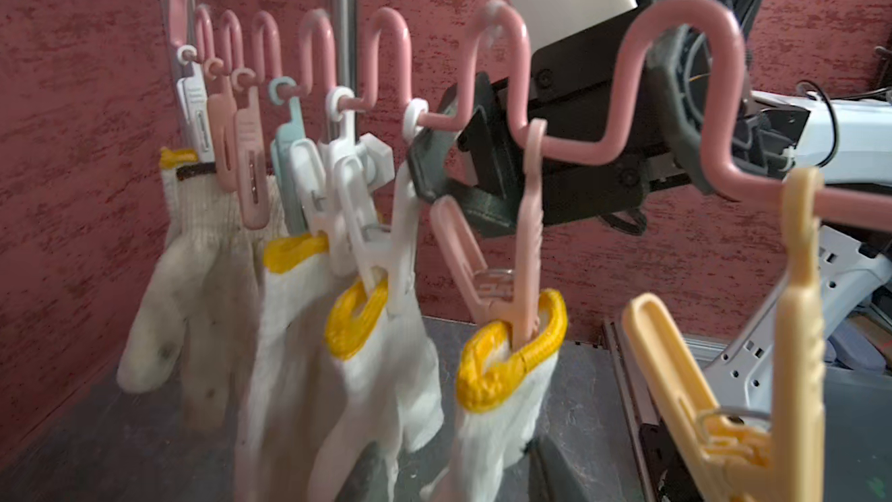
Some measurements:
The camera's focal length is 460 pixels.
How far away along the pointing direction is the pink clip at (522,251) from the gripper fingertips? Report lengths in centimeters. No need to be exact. Around 4 cm.
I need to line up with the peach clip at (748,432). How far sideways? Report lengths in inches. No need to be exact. 2 in to the right.
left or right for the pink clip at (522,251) Right.
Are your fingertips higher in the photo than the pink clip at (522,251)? No.
